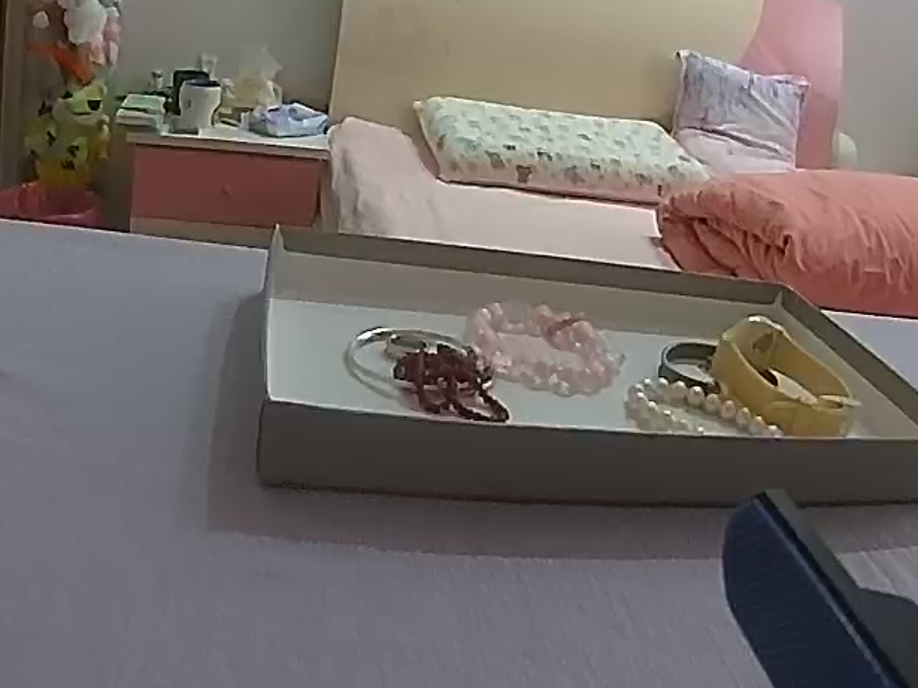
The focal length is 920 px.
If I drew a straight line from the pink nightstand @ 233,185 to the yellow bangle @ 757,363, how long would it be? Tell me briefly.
Around 67.5 inches, point to point.
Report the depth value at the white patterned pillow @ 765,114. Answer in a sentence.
I'd estimate 90.7 inches.
